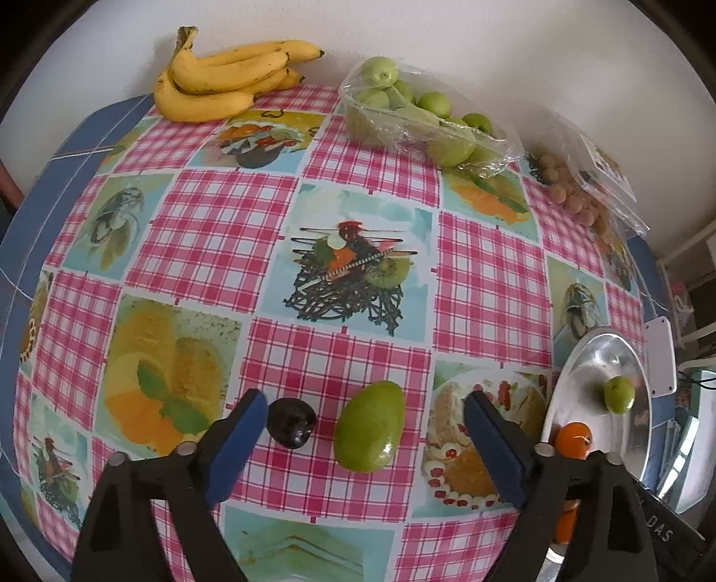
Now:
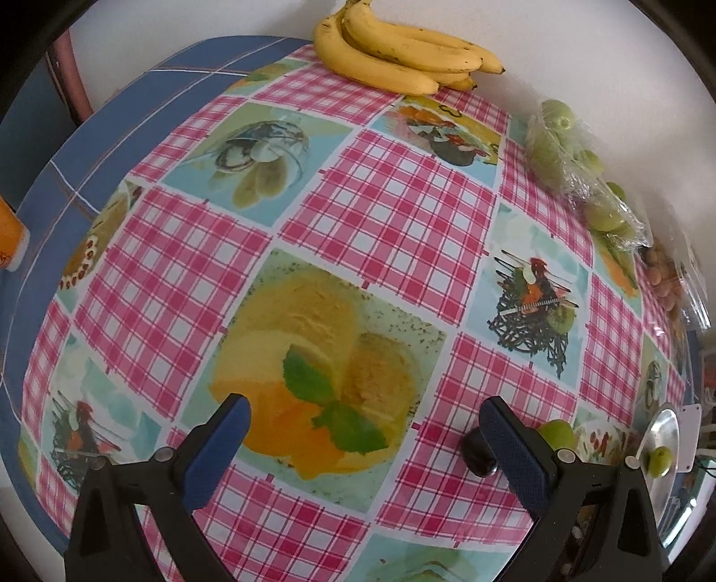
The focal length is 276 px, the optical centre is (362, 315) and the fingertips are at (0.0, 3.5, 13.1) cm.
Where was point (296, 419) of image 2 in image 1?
[150, 414]
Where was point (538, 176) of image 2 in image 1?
[361, 139]
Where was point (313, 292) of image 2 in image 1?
[146, 318]
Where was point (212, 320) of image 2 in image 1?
[99, 356]
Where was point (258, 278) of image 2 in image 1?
[117, 319]
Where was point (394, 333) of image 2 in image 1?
[199, 333]
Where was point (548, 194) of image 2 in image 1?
[376, 152]
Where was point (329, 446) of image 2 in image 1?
[173, 431]
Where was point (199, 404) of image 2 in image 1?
[101, 416]
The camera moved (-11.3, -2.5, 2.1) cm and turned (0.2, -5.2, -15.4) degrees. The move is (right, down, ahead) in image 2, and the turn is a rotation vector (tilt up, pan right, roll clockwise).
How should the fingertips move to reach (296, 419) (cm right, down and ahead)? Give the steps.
In image 1: (150, 414)
Lens distortion: too large to triangulate
Depth by eye ≈ 13.3 cm
Right of the camera ≈ -3.4 cm
Down from the camera ≈ 5.4 cm
Offset = (right, down, depth) - fingertips = (-3.4, 5.4, 13.3) - (0.0, 3.5, 13.1) = (-3.4, 1.9, 0.2) cm
Between the fingers? no
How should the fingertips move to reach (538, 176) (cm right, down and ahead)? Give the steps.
In image 1: (361, 139)
Lens distortion: too large to triangulate
Depth by eye ≈ 20.9 cm
Right of the camera ≈ 17.5 cm
Down from the camera ≈ -13.9 cm
Offset = (right, down, depth) - fingertips = (17.5, -13.9, 20.9) - (0.0, 3.5, 13.1) = (17.5, -17.4, 7.8) cm
Between the fingers? no
